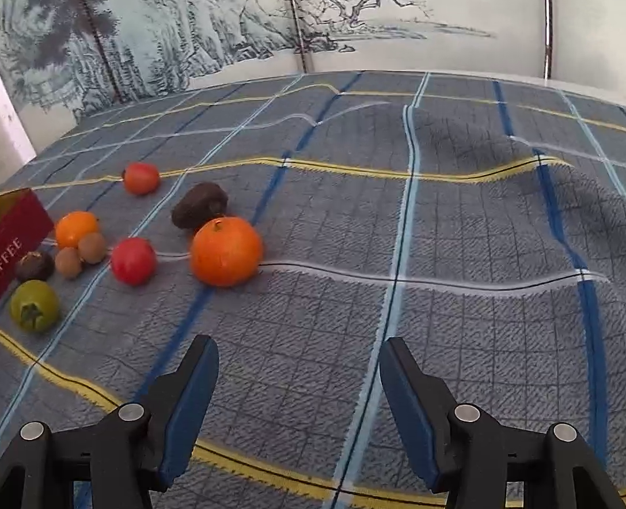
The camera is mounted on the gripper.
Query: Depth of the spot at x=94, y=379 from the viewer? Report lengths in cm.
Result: Estimated at 15.8 cm.
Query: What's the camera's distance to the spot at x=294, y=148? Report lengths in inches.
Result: Maybe 12.3 in.
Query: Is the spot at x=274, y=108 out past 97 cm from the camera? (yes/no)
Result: No
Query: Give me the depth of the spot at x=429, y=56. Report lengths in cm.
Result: Roughly 57.2 cm.
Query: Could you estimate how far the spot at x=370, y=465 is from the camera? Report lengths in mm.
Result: About 117 mm.
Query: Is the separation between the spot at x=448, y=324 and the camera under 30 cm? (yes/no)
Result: Yes
